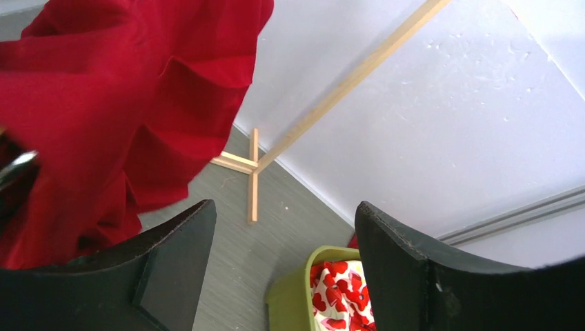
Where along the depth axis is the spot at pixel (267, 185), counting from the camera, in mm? The spot at pixel (267, 185) sits about 768 mm away.
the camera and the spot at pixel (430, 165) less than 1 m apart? yes
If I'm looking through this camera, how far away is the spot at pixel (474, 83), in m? The camera is 0.581 m from the spot at pixel (474, 83).
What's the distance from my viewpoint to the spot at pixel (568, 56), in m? Looks like 0.509 m.
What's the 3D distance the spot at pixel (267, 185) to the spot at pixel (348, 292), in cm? About 32.6 cm.
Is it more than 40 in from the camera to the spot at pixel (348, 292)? no
